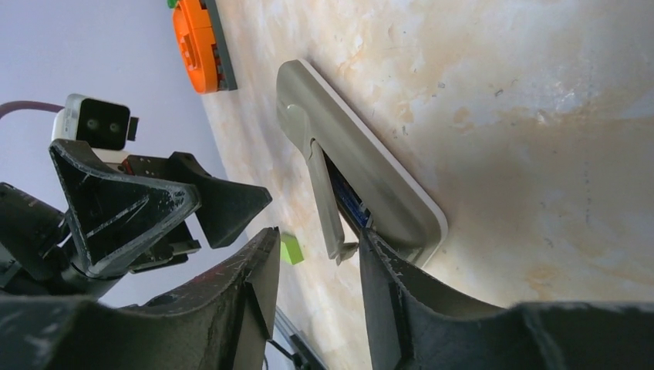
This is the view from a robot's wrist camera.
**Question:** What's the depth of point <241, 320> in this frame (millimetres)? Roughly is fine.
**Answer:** 76 mm

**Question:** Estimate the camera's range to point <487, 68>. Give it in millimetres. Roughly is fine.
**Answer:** 98 mm

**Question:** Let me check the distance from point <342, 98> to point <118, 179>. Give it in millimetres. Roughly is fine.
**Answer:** 151 mm

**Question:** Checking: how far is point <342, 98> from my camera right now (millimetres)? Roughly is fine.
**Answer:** 177 mm

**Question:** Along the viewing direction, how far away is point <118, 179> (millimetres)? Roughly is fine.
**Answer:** 211 mm

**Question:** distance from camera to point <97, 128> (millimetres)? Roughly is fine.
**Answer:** 276 mm

